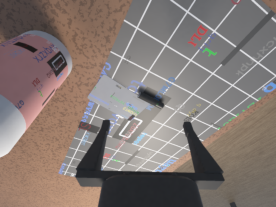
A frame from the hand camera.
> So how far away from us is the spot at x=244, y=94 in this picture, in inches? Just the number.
8.9
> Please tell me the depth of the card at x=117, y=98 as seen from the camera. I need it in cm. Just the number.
23.2
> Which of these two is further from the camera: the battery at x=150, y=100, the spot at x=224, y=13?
battery at x=150, y=100
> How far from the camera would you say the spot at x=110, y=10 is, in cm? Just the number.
15.8
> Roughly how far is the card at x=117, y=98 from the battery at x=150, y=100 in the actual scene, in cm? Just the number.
5.3
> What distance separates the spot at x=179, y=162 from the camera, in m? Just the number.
0.356
